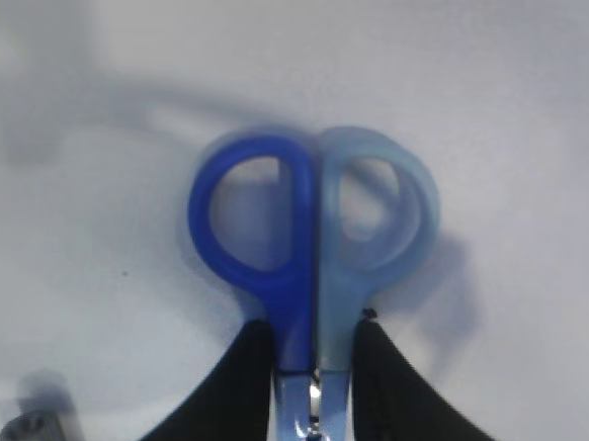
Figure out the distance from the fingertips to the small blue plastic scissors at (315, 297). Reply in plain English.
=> The small blue plastic scissors at (315, 297) is 18 millimetres away.
